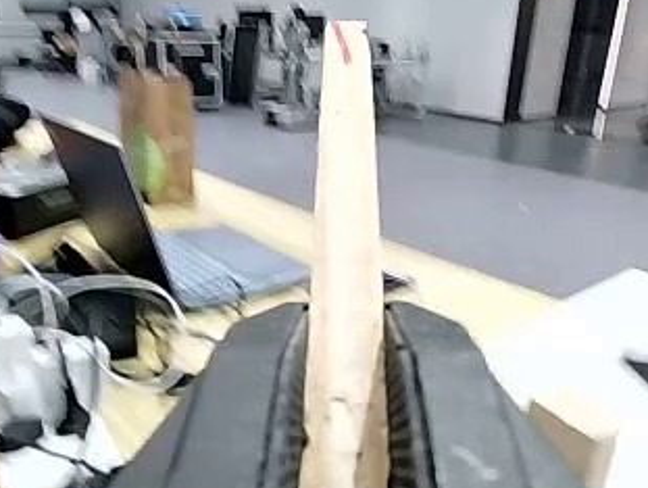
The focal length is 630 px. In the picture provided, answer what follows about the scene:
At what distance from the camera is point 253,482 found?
0.059 metres

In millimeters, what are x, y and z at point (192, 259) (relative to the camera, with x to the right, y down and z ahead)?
(-220, 27, 1068)

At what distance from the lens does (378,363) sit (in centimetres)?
8.5

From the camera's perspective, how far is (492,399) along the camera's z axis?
0.068 meters

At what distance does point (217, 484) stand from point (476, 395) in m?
0.030

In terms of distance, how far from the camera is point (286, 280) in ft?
3.275

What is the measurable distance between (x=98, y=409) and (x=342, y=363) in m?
0.642

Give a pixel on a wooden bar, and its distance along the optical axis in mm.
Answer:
(346, 393), 82 mm

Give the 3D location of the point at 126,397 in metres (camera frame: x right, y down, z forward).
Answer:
(-0.215, 0.167, 0.681)

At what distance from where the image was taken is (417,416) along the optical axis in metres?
0.068

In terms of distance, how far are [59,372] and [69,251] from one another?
395 millimetres

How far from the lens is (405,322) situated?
8.5 centimetres

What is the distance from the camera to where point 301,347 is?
0.272 ft

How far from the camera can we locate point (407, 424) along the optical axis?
68 millimetres

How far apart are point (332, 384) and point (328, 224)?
3.2 cm
